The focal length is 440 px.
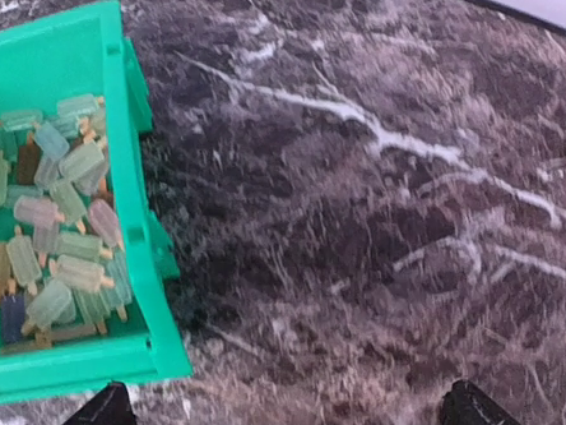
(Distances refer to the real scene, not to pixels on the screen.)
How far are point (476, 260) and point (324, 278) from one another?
0.305 feet

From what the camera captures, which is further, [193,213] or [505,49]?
[505,49]

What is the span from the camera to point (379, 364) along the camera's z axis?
0.22 m

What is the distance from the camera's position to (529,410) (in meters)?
0.22

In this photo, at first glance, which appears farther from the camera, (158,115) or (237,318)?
(158,115)

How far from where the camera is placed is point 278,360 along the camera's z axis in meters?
0.22

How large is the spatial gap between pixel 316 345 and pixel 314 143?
0.382ft

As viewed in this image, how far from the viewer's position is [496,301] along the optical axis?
9.29 inches

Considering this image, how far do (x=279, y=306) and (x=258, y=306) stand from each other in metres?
0.01

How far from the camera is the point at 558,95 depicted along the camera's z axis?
28.6cm

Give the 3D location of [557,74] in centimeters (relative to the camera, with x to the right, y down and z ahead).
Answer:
(22.2, -10.8, 29.2)

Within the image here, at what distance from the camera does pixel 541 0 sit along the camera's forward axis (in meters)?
0.32

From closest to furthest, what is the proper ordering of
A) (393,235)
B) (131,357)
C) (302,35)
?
(131,357) < (393,235) < (302,35)

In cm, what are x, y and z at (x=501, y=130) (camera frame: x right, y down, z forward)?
(15.0, -5.5, 27.1)

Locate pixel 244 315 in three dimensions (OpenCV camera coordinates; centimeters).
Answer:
(-2.1, 5.5, 22.7)

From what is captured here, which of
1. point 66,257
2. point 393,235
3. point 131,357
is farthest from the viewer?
point 393,235

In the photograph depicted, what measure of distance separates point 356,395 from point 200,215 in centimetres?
13.0

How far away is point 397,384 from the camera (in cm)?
22.0

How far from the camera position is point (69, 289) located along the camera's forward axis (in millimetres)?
216

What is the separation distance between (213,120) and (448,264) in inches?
6.46

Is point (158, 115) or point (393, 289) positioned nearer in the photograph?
point (393, 289)

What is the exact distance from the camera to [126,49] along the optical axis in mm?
186

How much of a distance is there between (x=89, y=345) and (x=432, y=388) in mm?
178
